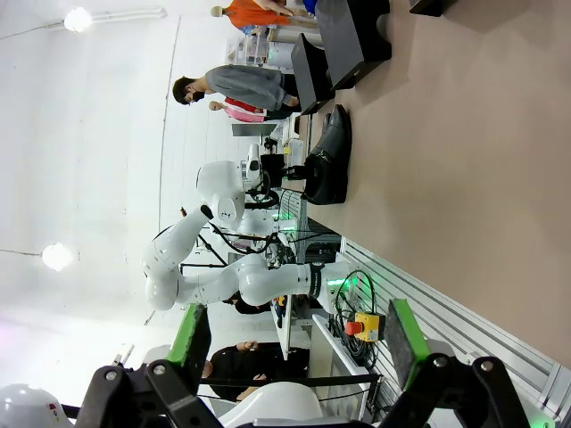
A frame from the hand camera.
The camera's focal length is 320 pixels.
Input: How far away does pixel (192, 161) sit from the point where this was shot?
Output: About 203.1 inches
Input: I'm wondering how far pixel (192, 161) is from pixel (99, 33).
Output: About 125.3 inches
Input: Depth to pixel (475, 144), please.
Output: About 13.7 inches
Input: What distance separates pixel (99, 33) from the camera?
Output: About 178.6 inches
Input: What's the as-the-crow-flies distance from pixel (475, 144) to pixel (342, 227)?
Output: About 21.1 inches
